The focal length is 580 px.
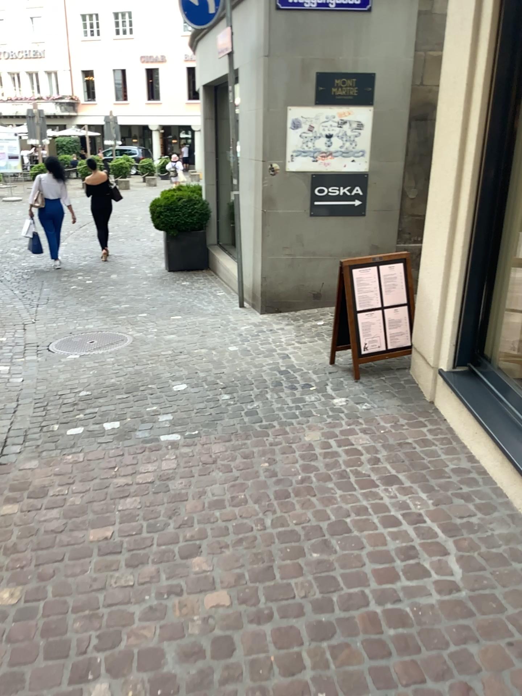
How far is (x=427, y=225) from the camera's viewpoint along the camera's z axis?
370 cm

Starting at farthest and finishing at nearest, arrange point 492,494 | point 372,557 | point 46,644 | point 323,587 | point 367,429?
point 367,429
point 492,494
point 372,557
point 323,587
point 46,644

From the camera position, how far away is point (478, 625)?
6.22 feet

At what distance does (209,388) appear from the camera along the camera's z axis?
4.02 m

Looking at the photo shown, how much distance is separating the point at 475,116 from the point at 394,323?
61.0 inches

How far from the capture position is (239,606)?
2027mm

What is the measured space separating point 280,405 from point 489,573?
1.82m

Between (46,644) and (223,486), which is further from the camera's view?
(223,486)

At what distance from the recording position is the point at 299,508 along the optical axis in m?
2.61

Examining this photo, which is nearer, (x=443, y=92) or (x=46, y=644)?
(x=46, y=644)

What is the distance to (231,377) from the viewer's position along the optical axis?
13.8ft

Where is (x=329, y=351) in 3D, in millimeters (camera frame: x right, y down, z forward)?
(523, 79, 4371)

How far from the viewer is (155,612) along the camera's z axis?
2.02 metres

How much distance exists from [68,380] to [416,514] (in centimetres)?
278

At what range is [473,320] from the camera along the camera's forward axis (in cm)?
338

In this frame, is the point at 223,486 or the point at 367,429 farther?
the point at 367,429

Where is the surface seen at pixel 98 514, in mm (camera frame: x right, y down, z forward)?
(-738, 790, 2627)

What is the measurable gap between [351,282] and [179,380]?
4.63ft

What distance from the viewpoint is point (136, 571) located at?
2232mm

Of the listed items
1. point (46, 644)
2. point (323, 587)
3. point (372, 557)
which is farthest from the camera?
point (372, 557)

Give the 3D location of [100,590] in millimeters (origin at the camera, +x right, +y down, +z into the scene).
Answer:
(-589, 923, 2135)

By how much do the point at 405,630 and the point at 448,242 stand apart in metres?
2.31

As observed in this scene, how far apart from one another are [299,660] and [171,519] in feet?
3.15
